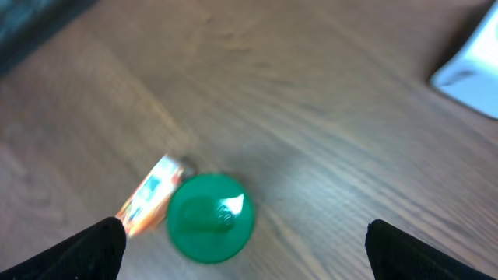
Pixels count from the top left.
The real width of the green cap at (210, 222) is roughly 0.06 m.
